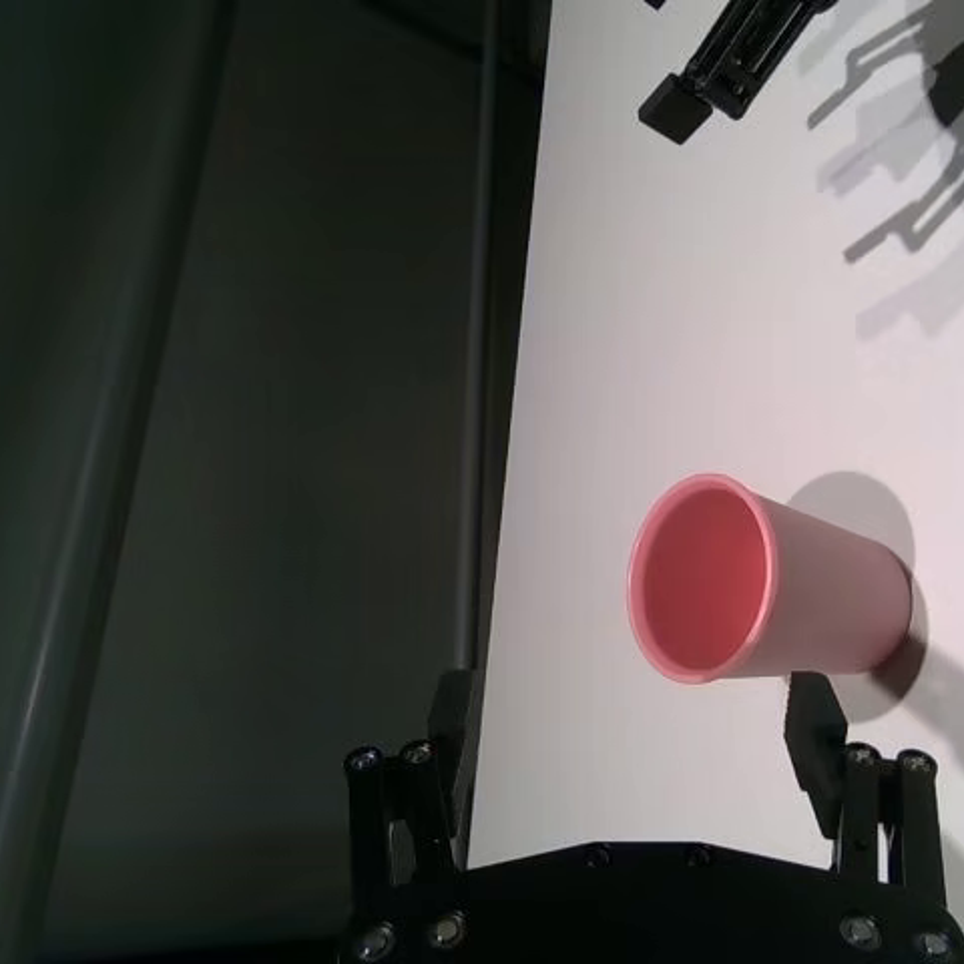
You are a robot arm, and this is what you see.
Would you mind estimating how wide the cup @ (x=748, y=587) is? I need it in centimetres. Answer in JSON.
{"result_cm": 5.4}

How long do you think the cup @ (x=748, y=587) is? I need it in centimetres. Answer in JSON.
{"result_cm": 9.9}

